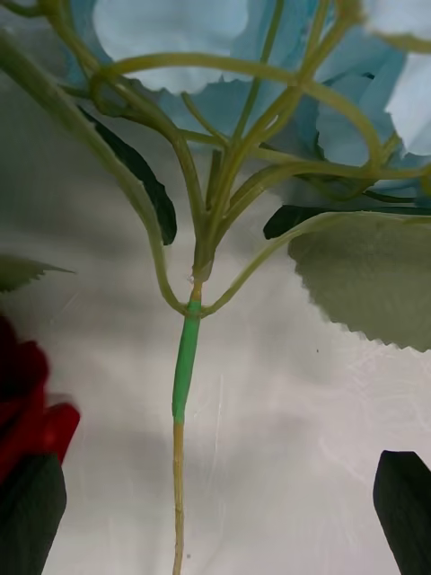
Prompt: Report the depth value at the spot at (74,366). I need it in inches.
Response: Approximately 5.2 inches.

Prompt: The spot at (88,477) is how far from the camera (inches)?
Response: Approximately 5.7 inches.

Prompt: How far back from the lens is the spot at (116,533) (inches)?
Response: Approximately 6.0 inches.

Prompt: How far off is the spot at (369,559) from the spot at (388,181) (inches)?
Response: Approximately 6.0 inches.

